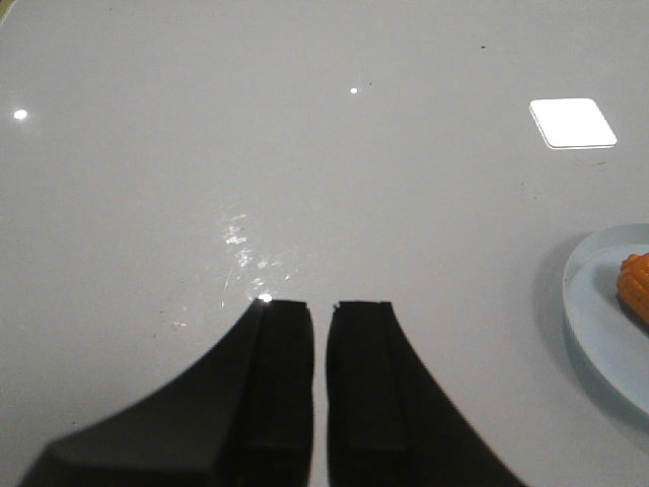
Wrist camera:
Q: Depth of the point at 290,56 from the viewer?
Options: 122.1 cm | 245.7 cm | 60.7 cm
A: 60.7 cm
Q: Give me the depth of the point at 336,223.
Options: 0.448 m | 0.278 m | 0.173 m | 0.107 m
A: 0.448 m
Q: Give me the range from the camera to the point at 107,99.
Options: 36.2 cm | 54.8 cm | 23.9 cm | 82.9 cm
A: 54.8 cm
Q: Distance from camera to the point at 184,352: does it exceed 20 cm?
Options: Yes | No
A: Yes
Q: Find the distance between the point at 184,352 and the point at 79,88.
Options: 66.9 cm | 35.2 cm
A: 35.2 cm
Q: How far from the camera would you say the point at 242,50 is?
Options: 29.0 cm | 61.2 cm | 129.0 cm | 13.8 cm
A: 61.2 cm
